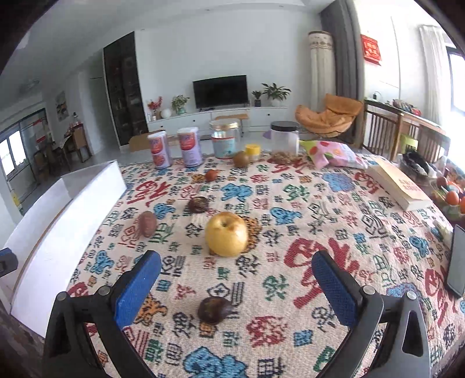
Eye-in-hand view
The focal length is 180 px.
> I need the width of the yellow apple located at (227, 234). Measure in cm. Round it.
About 6 centimetres.
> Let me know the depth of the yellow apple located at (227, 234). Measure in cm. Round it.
About 24 centimetres.
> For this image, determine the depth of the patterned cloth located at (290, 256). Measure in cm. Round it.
About 25 centimetres.
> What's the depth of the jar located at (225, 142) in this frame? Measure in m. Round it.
About 0.50 metres.
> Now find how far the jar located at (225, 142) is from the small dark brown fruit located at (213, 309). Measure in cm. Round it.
About 43 centimetres.
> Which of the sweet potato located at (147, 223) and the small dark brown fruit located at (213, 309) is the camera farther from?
The sweet potato.
